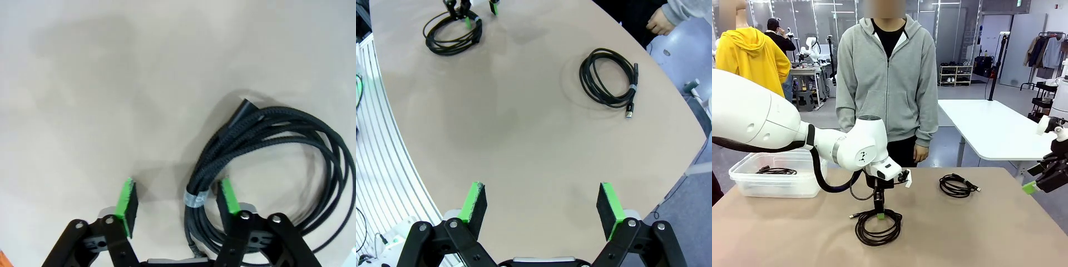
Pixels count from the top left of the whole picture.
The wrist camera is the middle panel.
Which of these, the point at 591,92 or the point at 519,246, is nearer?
the point at 519,246

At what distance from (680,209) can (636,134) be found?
1335 millimetres

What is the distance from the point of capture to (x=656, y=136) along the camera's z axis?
0.380 meters

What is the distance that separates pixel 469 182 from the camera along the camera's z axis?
1.150ft

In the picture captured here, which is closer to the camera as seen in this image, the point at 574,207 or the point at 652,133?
the point at 574,207

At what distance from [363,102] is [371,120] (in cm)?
7.3

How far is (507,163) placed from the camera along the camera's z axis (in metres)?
0.360

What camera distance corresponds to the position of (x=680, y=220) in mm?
1167

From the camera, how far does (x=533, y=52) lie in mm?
414

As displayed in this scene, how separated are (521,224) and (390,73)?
0.469 metres

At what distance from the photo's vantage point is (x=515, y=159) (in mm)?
362

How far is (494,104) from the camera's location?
1.262ft

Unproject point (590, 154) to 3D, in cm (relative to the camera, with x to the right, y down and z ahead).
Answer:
(10.5, 3.1, 36.8)

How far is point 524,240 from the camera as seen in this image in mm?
330

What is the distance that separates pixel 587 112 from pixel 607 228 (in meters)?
0.306

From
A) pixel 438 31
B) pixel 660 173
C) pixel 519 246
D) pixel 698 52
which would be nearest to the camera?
pixel 519 246

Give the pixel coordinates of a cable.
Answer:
(608, 78)

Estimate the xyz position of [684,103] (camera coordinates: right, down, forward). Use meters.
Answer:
(0.377, -0.086, 0.402)
